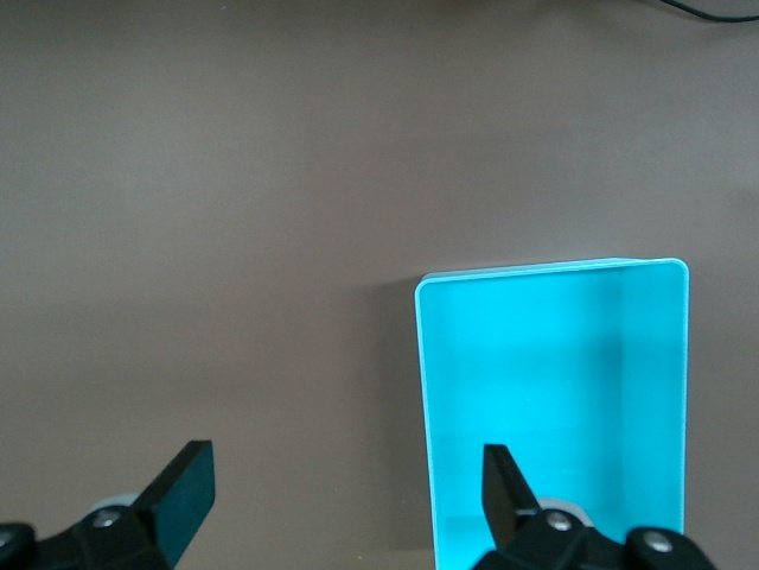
<question>How far ahead of the fingertips, in the direction they point, is the turquoise bin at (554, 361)? No need to be exact.</question>
<answer>0.34 meters</answer>
<question>can u tell if the turquoise bin is left or right of gripper</question>
<answer>right</answer>
